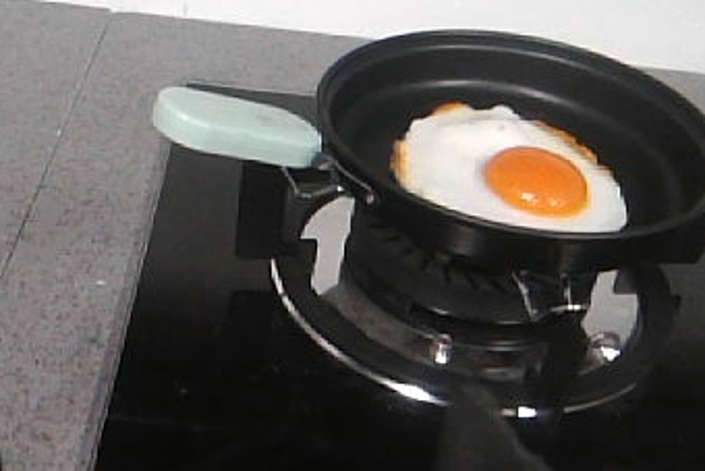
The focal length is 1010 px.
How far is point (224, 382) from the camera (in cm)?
40.7
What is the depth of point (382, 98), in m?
0.467
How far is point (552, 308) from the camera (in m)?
0.376
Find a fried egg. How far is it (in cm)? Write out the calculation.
Position in the image: (494, 164)
Opposite edges: (398, 140), (618, 192)
Size in pixels = sqrt((618 - 398)^2 + (192 - 140)^2) = 226 px
Actual size ≈ 9.1 cm
Depth = focal length * actual size / size in pixels = 1010 * 9.1 / 226 = 40.7 cm
